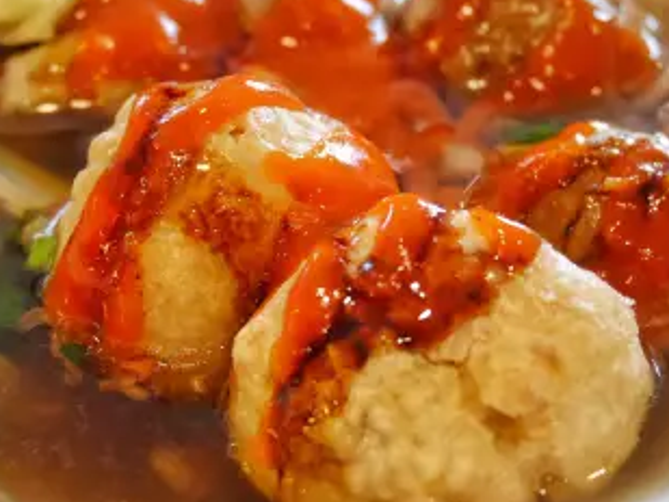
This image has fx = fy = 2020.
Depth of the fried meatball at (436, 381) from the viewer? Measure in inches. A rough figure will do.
Close to 9 in.
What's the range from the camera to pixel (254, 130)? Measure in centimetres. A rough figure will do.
Pixel (254, 130) sits about 27 cm away.
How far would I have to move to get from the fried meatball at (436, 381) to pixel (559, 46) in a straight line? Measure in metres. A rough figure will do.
They're about 0.11 m apart.
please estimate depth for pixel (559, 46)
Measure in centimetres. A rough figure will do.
33 cm or so.
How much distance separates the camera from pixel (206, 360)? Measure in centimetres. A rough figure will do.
The camera is 27 cm from pixel (206, 360).
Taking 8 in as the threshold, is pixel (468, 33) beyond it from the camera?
yep
